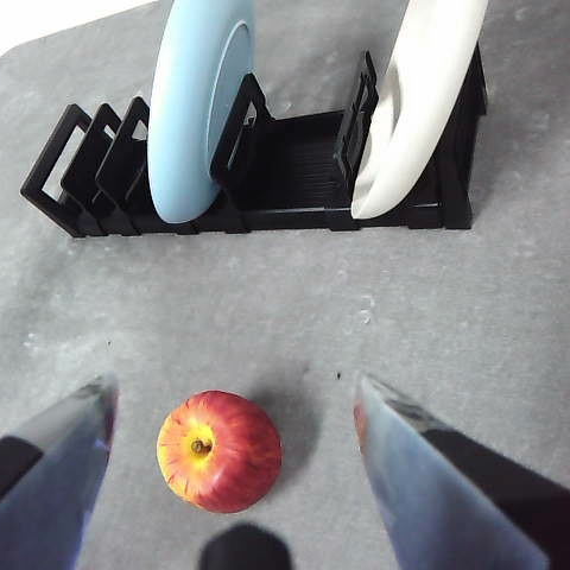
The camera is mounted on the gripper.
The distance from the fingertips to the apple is 18.4 cm.
